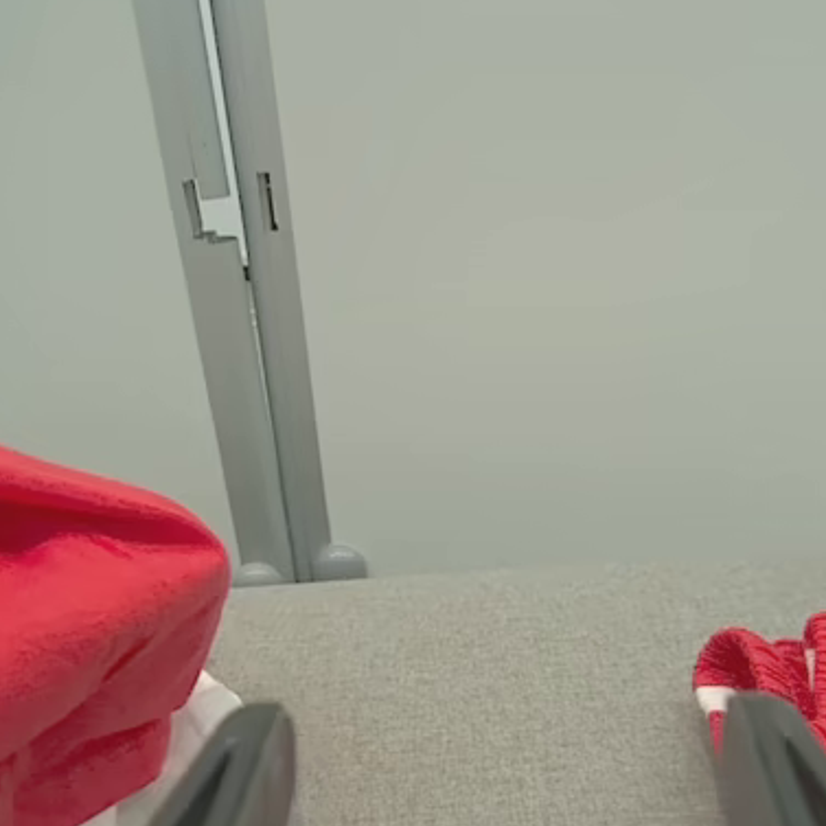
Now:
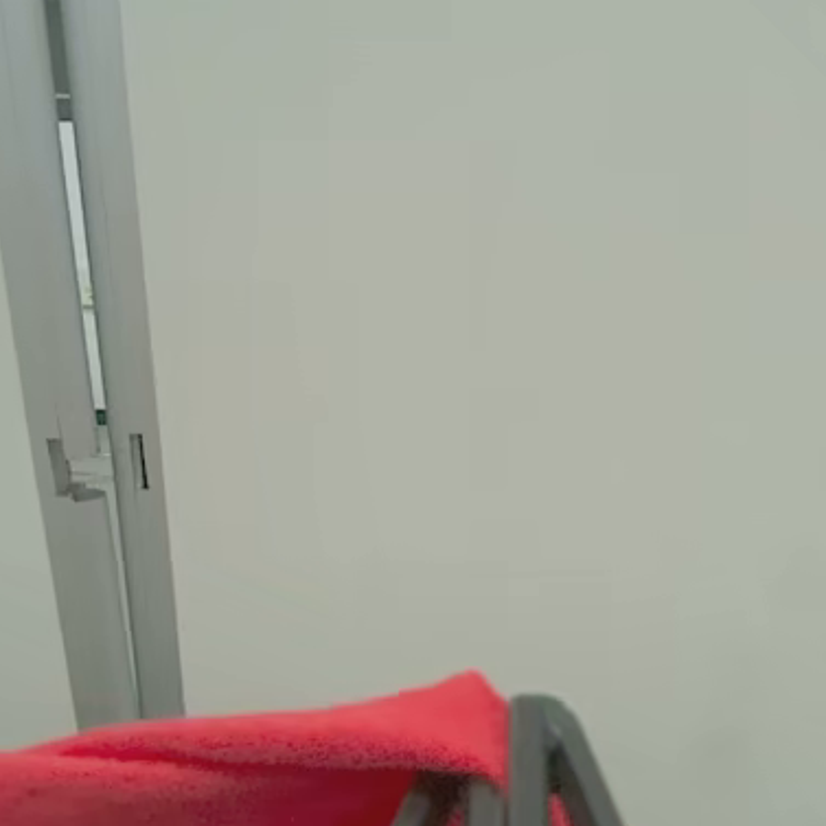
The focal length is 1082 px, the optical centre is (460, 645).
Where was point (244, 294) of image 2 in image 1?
[359, 23]
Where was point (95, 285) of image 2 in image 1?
[217, 25]
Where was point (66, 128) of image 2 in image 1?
out of view
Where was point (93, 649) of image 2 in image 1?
[233, 397]
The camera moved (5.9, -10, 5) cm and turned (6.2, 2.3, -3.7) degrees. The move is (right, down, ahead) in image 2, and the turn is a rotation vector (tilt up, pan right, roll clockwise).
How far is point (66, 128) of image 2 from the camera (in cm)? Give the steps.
Match in image 1: out of view, so can't triangulate
Depth ≈ 57.3 cm
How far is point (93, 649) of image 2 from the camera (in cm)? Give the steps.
Match in image 1: (233, 397)
Lens distortion: small
Without the rotation = (233, 397) rotated by (-6.2, -2.3, 3.7) degrees = (205, 501)
Shift in y = 501 - 649 = -148 px
Pixels from centre = 501 - 645 = -144 px
Depth = (focal length × move down - pixels from centre × move ahead) / shift = (1082 × (-10) - (-144) × 5) / (-148) = (-10820 - (-720)) / (-148) = -10100 / (-148) = 68.2 cm
